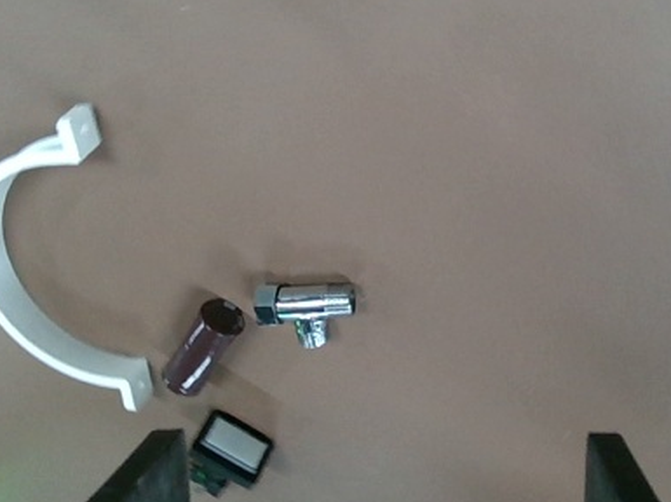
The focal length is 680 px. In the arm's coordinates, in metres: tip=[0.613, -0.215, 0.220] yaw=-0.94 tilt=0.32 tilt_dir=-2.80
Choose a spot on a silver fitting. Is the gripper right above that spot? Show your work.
Silver fitting: at (305, 307)
Going straight down, the gripper lands at: (447, 170)
Error right in the picture: about -0.082 m
Error up in the picture: about -0.080 m
Picture right, in the arm's axes = (cos(yaw), sin(yaw)) = (cos(-0.94), sin(-0.94)) = (0.590, -0.808)
Picture up, in the arm's axes = (-sin(yaw), cos(yaw)) = (0.808, 0.590)
Move = error right * picture right + error up * picture up = -0.082 * (0.590, -0.808) + (-0.080) * (0.808, 0.590) = (-0.113, 0.019) m
Target = tip + move = (0.613, -0.215) + (-0.113, 0.019) = (0.500, -0.196) m
Length of the move = sqrt((-0.113)^2 + 0.019^2) = 0.115 m
Lined up (within 0.02 m)? 0.115 >= 0.02, so no
